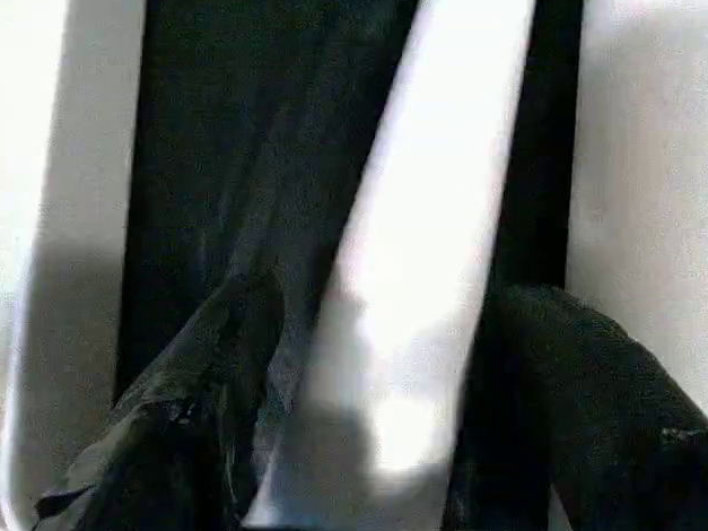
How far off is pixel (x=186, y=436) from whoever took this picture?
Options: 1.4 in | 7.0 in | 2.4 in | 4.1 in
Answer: 2.4 in
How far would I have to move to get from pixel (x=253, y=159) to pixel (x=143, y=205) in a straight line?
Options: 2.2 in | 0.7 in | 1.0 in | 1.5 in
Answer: 1.5 in
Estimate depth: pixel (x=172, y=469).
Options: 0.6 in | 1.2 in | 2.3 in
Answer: 2.3 in
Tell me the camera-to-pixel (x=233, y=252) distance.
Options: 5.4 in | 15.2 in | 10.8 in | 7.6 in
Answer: 5.4 in
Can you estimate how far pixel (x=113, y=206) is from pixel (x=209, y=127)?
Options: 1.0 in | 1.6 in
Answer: 1.6 in
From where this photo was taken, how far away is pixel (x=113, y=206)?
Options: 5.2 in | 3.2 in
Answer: 5.2 in
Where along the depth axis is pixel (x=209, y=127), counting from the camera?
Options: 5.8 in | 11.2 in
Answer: 5.8 in
